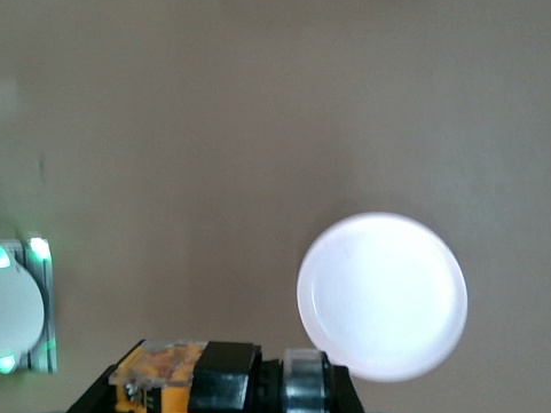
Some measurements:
Q: Can you estimate how far the spot at [193, 333] is from the orange switch at [217, 405]?
a: 18.9 inches b: 84.6 inches c: 40.0 inches d: 8.9 inches
A: a: 18.9 inches
Q: In the actual world, the spot at [21, 148] is how far from the spot at [217, 389]?
a: 25.9 inches b: 12.0 inches
A: a: 25.9 inches
Q: Camera-to-orange switch at [217, 405] range?
a: 4.8 inches b: 2.3 inches c: 1.1 inches d: 0.6 inches
A: a: 4.8 inches
Q: In the actual world, the spot at [246, 49] is how far from the spot at [312, 96]?
a: 2.9 inches b: 4.1 inches c: 2.1 inches d: 1.5 inches
A: b: 4.1 inches
Q: Can you tell how far the spot at [193, 333] is from the camera?
a: 22.8 inches b: 10.7 inches c: 15.6 inches
A: a: 22.8 inches
Q: I want to know how far the spot at [312, 96] is from the camera.
a: 42.4 inches b: 30.1 inches c: 21.3 inches d: 15.1 inches
A: c: 21.3 inches
